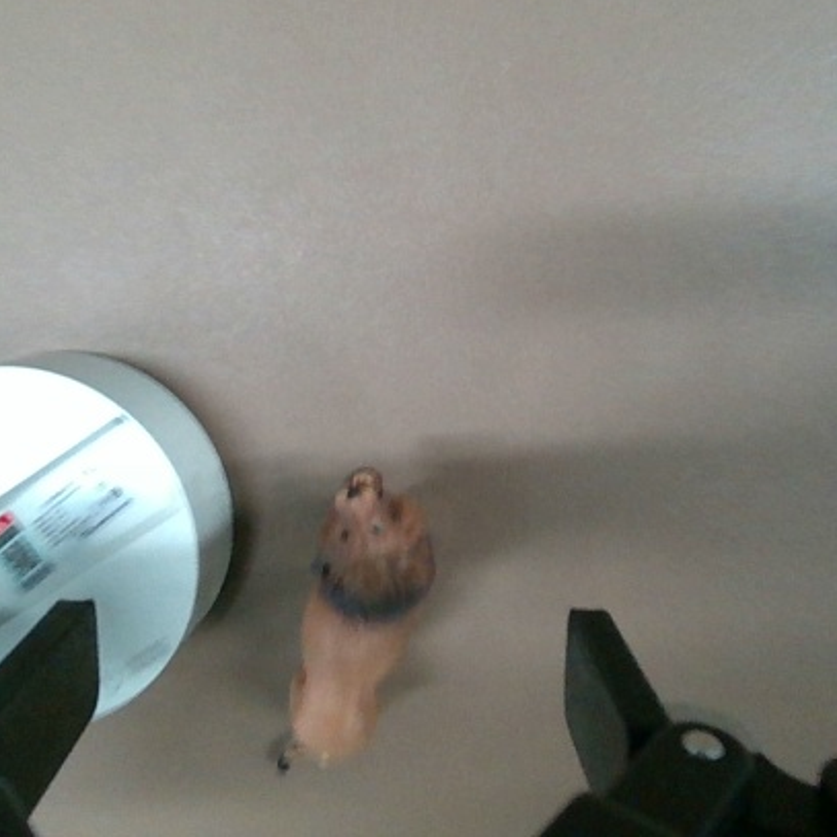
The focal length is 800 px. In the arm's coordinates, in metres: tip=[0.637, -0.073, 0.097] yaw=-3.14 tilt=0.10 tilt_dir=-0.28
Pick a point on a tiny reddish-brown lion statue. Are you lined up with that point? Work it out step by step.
Tiny reddish-brown lion statue: at (360, 613)
Where the gripper would land: (356, 590)
Gap right in the picture ≈ 0.001 m
Gap up in the picture ≈ -0.006 m
Picture right, in the arm's axes = (cos(yaw), sin(yaw)) = (cos(-3.14), sin(-3.14)) = (-1.000, -0.002)
Picture up, in the arm's axes = (-sin(yaw), cos(yaw)) = (0.002, -1.000)
Move = gap right · picture right + gap up · picture up = 0.001 · (-1.000, -0.002) + (-0.006) · (0.002, -1.000) = (-0.001, 0.006) m
Goal = tip + move = (0.637, -0.073) + (-0.001, 0.006) = (0.636, -0.067) m
Length of the move = √((-0.001)² + 0.006²) = 0.006 m
Lined up (within 0.02 m)? 0.006 < 0.02, so yes
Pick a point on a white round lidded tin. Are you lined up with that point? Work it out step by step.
White round lidded tin: at (50, 508)
Where the gripper would land: (356, 590)
Gap right in the picture ≈ -0.106 m
Gap up in the picture ≈ 0.008 m
Picture right, in the arm's axes = (cos(yaw), sin(yaw)) = (cos(-3.14), sin(-3.14)) = (-1.000, -0.002)
Picture up, in the arm's axes = (-sin(yaw), cos(yaw)) = (0.002, -1.000)
Move = gap right · picture right + gap up · picture up = -0.106 · (-1.000, -0.002) + 0.008 · (0.002, -1.000) = (0.106, -0.008) m
Goal = tip + move = (0.637, -0.073) + (0.106, -0.008) = (0.743, -0.081) m
Length of the move = √(0.106² + (-0.008)²) = 0.106 m
Lined up (within 0.02 m)? 0.106 ≥ 0.02, so no
